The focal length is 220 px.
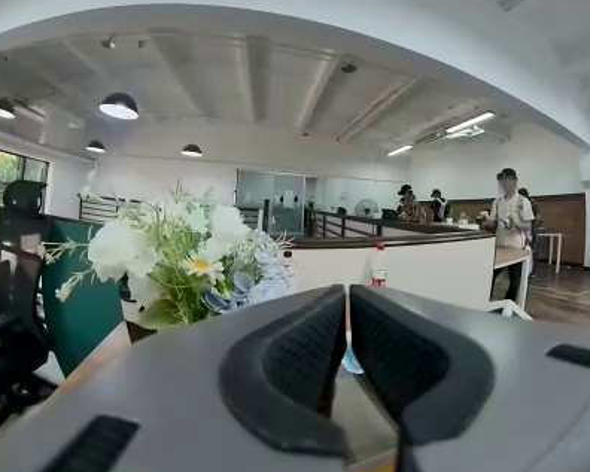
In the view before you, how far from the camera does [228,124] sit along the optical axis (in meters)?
5.550

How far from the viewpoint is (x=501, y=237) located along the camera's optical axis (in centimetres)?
172.7

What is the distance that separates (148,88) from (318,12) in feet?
16.577

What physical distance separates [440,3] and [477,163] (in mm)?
4300

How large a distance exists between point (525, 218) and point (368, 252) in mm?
1857

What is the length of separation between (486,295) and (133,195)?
7.500m

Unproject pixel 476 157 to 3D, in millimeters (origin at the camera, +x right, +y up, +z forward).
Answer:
(4123, 1634, 3874)

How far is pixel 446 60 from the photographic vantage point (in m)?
0.942

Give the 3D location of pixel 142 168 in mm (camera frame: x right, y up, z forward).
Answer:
(-4304, 1616, 5684)

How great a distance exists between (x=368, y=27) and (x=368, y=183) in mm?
4994

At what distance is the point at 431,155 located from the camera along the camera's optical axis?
4.930 meters

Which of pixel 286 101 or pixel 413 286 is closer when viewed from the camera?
pixel 413 286

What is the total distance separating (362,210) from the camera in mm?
5636

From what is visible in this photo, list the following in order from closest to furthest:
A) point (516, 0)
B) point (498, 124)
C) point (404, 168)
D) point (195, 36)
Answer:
point (516, 0), point (195, 36), point (498, 124), point (404, 168)

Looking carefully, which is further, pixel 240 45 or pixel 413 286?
pixel 240 45

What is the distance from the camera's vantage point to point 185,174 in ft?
19.081

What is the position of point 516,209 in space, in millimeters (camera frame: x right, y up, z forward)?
(2094, 131, 1532)

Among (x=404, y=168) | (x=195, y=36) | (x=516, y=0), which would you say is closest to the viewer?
(x=516, y=0)

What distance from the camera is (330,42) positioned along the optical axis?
0.975 meters

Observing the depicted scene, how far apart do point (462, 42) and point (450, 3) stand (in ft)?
1.413

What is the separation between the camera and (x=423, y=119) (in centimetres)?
412.8

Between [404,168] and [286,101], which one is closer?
[286,101]

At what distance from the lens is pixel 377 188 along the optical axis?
219.31 inches
